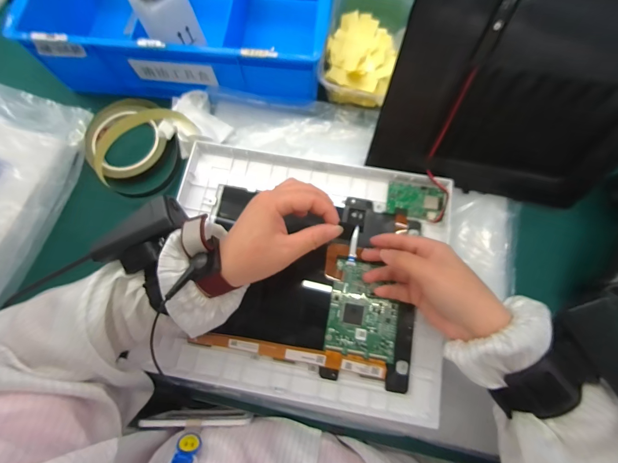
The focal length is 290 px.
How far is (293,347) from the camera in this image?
0.298 meters

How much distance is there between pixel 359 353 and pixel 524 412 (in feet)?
0.438

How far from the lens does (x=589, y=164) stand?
0.955ft

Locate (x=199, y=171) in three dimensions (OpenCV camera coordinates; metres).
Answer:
(-0.133, -0.072, 0.353)

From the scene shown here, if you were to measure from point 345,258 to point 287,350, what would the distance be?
112 millimetres

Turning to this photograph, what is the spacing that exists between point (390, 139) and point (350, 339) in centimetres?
21.1

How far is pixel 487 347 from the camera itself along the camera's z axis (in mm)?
205

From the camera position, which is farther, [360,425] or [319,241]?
[360,425]

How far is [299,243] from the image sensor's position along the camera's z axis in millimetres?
228

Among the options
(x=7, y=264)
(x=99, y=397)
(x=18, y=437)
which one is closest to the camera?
(x=18, y=437)

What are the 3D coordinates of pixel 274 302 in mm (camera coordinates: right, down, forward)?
(-62, 125, 514)

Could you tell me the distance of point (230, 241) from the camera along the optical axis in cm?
21.9

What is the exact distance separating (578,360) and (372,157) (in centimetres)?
24.4

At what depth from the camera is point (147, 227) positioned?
21.7 centimetres

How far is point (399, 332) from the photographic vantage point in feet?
0.990

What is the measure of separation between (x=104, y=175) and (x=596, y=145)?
1.712 ft

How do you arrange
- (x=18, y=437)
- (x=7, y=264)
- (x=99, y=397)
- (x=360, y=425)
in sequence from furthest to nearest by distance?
(x=7, y=264)
(x=360, y=425)
(x=99, y=397)
(x=18, y=437)

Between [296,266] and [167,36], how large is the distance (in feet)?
1.192

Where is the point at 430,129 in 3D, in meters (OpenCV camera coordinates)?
(0.121, -0.102, 0.292)

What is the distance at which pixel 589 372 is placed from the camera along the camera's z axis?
201 mm

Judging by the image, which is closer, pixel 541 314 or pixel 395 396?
pixel 541 314

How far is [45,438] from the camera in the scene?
7.68 inches

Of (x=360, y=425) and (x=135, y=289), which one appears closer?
(x=135, y=289)
